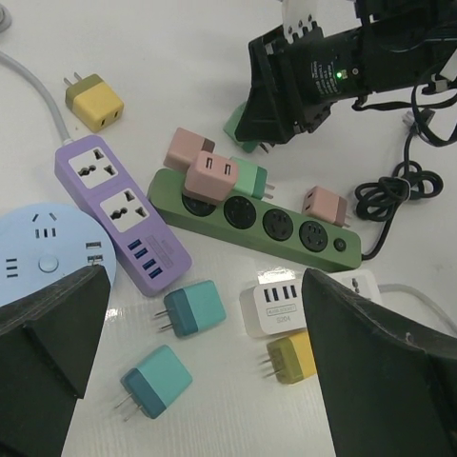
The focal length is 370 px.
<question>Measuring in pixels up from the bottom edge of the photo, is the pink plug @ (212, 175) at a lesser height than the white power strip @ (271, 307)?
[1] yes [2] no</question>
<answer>2</answer>
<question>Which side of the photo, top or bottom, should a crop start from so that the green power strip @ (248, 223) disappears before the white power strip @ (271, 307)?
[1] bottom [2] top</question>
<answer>2</answer>
